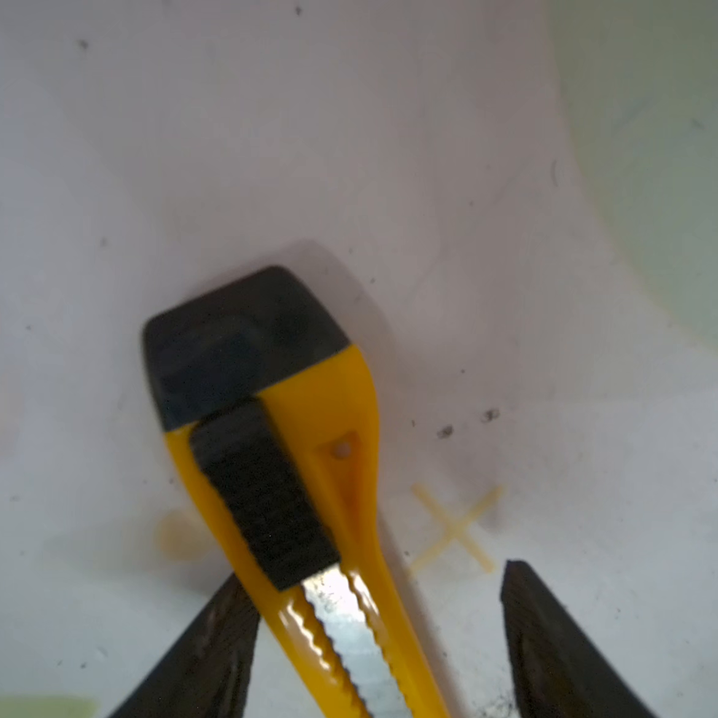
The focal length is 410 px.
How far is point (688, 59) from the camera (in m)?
0.087
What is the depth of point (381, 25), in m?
0.075
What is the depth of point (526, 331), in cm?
9.4
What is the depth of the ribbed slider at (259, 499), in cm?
6.8
